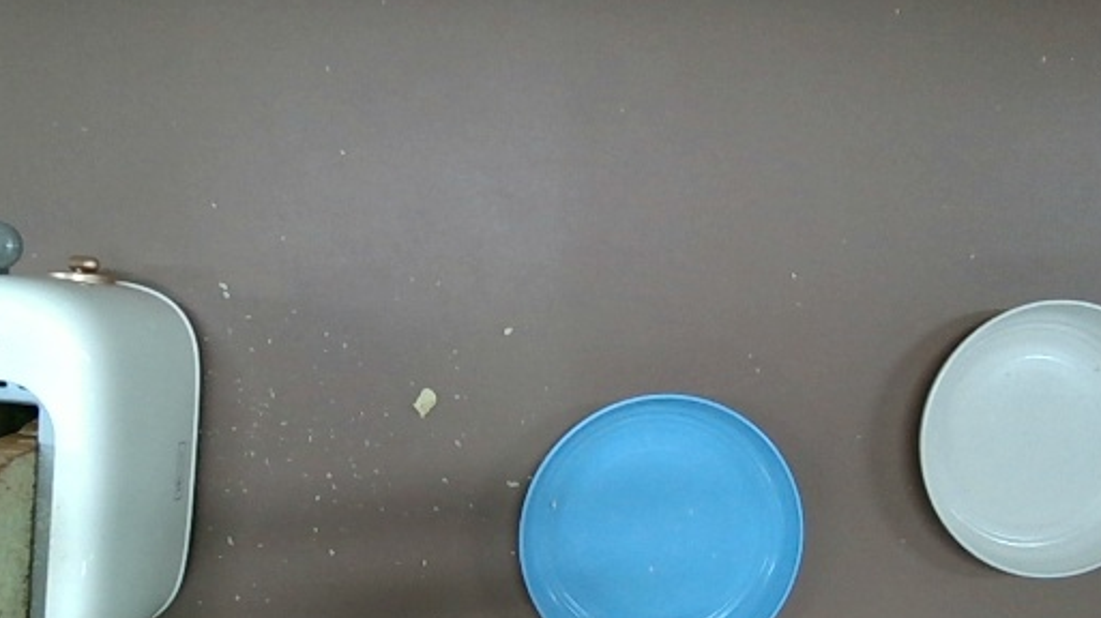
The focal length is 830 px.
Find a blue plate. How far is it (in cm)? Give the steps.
Position in the image: (662, 513)
Opposite edges: (520, 536), (801, 536)
Size in pixels = 801 - 520 = 281 px
Actual size ≈ 19.8 cm
Depth = focal length × actual size / size in pixels = 830 × 19.8 / 281 = 58.5 cm
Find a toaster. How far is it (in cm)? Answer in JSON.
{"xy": [86, 352], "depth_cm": 41.1}
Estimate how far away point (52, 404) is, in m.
0.406
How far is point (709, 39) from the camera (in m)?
0.572
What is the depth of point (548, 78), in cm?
56.7
